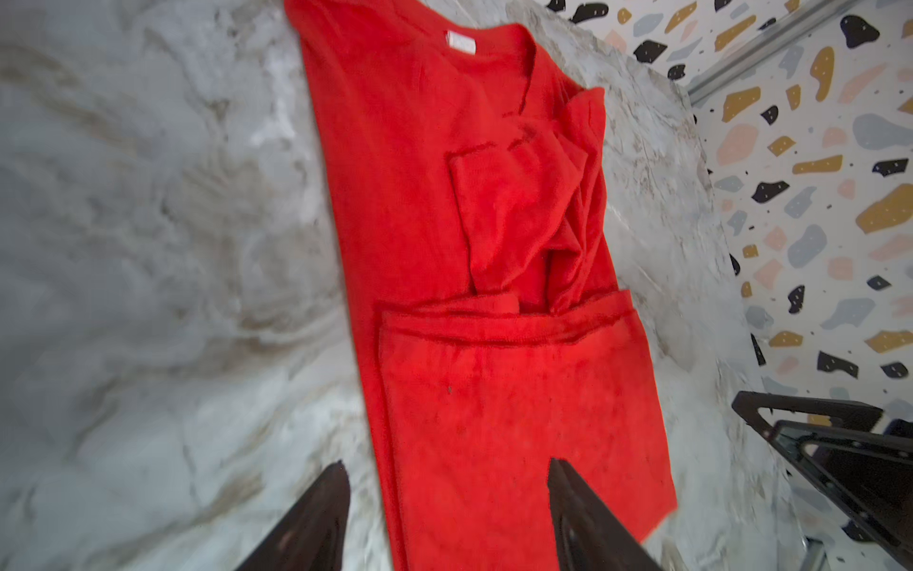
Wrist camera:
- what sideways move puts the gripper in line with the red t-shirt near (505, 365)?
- Right 3.9 centimetres
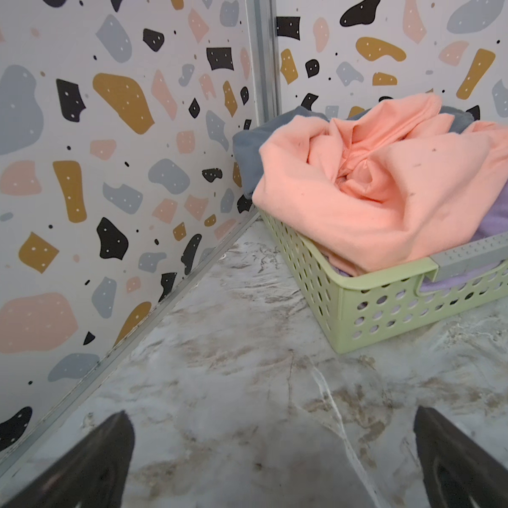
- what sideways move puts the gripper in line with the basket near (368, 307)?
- Right 6.5 centimetres
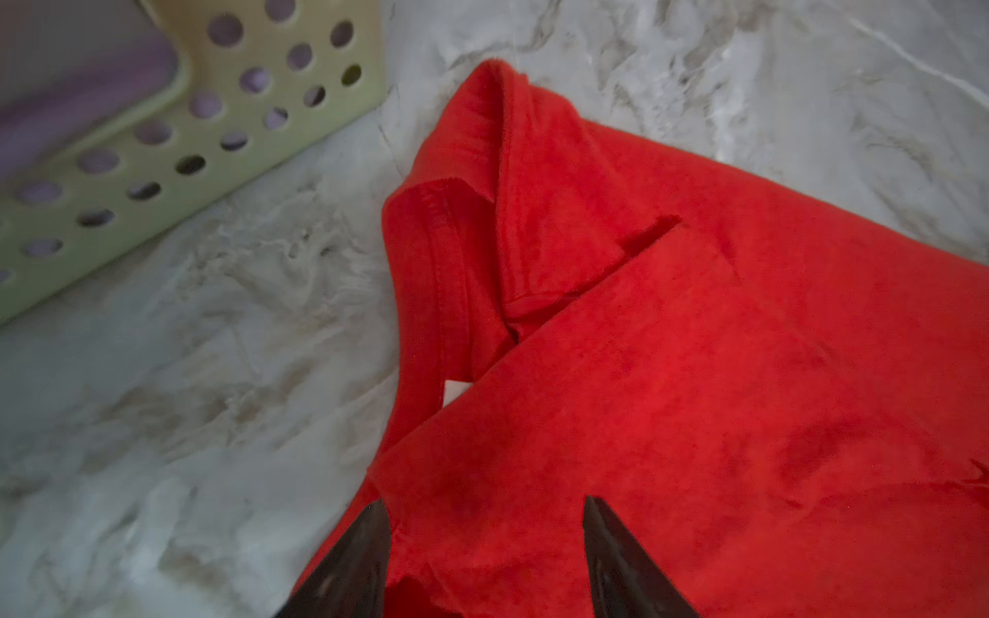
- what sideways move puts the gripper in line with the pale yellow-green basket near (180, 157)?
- Left 8.9 centimetres
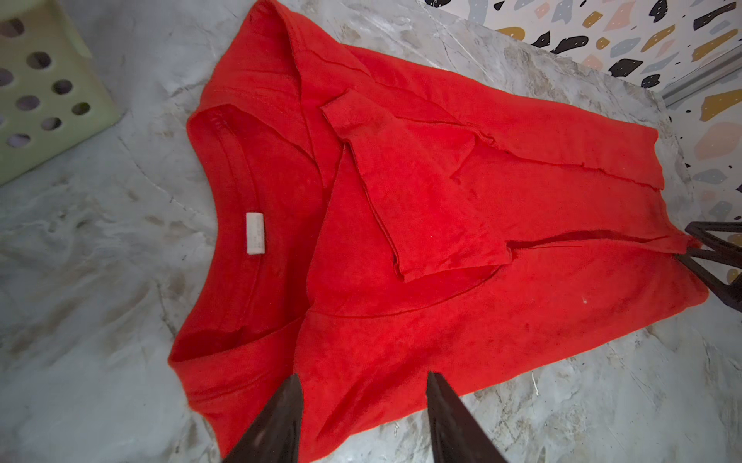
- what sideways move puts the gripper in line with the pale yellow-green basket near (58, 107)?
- Left 14.8 centimetres
